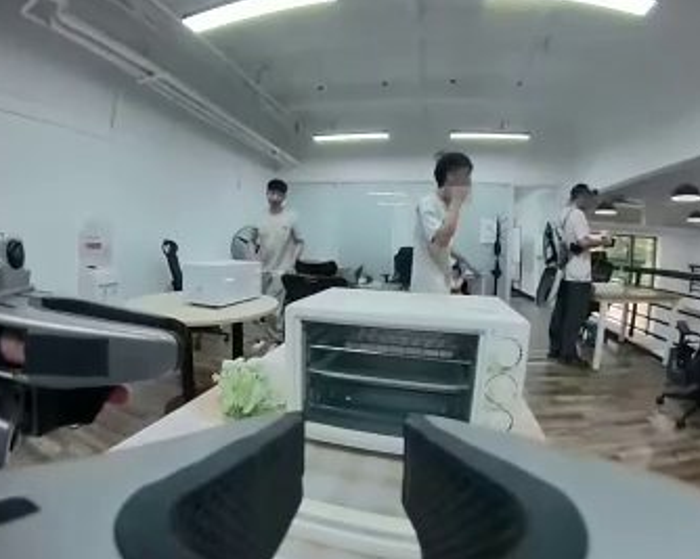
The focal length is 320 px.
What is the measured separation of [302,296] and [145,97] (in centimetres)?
300.4

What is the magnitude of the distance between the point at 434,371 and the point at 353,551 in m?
0.319

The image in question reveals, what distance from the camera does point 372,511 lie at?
1.349 ft

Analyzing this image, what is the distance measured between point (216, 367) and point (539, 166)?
588.0 centimetres

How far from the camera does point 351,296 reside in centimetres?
70.6

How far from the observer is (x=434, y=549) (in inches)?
3.44

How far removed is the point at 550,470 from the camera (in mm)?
65

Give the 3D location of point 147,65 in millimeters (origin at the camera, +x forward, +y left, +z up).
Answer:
(2424, 1999, 2085)

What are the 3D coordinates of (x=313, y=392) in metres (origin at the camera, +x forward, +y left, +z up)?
(0.629, 0.075, -0.233)

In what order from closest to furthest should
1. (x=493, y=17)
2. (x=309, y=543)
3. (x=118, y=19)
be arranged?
(x=309, y=543) < (x=118, y=19) < (x=493, y=17)

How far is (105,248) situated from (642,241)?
720.5 cm

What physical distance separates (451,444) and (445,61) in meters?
4.895

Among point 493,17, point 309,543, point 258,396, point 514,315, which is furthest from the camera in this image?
point 493,17

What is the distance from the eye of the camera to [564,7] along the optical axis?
7.237ft

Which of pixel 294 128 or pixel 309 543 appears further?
pixel 294 128

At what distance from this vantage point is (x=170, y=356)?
5.77 inches

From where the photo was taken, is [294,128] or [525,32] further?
[294,128]

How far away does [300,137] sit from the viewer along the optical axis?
5.942m

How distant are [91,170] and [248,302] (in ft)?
7.400

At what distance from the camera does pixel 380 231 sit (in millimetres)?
5742

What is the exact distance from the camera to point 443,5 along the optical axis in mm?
2615

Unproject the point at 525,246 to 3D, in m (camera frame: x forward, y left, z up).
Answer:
(5.279, -3.171, 0.591)

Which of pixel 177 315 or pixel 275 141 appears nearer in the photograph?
pixel 177 315
